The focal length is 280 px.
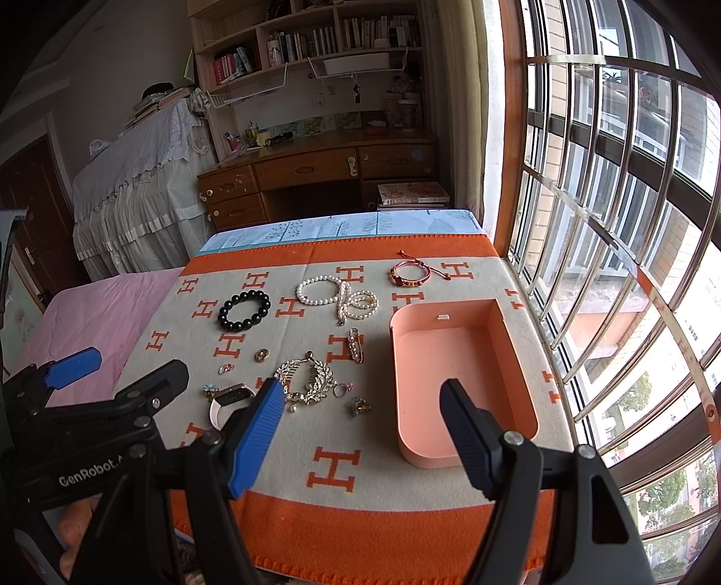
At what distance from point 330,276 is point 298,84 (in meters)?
1.528

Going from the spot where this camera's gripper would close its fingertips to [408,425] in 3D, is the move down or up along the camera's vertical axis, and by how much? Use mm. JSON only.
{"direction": "down", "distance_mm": 80}

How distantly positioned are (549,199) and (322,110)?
1.345 meters

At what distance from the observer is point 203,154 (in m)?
1.211

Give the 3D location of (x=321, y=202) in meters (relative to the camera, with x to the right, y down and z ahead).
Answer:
(-0.222, -0.597, 1.434)

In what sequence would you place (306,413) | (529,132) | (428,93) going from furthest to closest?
(428,93) > (529,132) > (306,413)

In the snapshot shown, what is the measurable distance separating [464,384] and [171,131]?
171.9cm

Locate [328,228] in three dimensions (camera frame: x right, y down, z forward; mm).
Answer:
(-72, -179, 583)

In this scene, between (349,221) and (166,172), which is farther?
(166,172)

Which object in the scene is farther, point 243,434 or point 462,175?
point 462,175

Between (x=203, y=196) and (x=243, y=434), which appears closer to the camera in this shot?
(x=243, y=434)

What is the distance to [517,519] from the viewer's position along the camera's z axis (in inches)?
1.68

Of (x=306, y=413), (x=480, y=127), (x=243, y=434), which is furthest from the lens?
(x=480, y=127)

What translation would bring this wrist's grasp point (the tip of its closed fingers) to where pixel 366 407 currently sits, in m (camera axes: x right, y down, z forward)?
(0.004, 0.066, 0.148)

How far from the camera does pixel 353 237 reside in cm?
53.3

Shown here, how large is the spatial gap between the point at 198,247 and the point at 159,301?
0.784 metres

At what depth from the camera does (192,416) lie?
287 mm

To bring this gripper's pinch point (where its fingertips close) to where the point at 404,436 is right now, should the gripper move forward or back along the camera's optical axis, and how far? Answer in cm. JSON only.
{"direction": "forward", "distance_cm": 12.2}

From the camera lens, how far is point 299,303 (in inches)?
16.30

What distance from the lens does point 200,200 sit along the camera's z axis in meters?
1.264

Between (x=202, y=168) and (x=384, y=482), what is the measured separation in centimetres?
168.8

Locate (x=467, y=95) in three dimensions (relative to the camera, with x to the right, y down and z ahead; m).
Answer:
(0.276, -0.559, 0.514)

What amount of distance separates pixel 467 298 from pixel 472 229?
220mm

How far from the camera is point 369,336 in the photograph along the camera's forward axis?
0.352 meters

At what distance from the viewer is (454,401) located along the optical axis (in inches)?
3.78

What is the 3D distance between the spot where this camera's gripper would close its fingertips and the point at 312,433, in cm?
17.4

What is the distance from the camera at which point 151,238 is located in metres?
1.273
